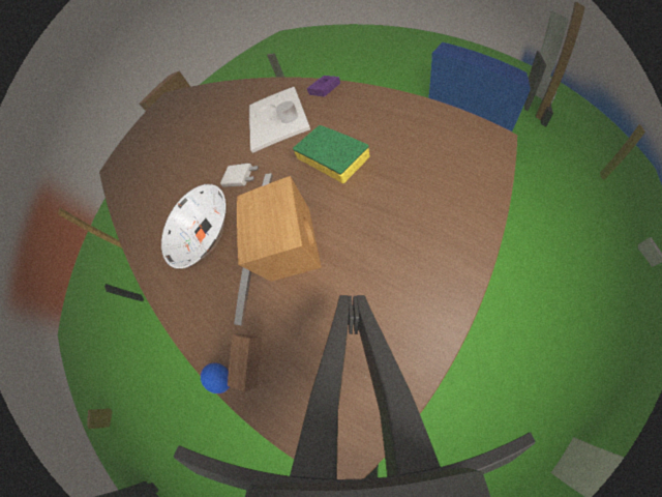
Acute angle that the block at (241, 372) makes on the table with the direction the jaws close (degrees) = 85
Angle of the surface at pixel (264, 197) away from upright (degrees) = 90
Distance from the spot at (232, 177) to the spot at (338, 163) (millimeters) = 183
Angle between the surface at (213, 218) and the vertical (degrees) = 89
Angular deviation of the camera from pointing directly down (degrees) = 24
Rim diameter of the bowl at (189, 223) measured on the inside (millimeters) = 133
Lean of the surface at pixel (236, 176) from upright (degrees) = 88
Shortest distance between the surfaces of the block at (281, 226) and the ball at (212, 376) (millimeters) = 124
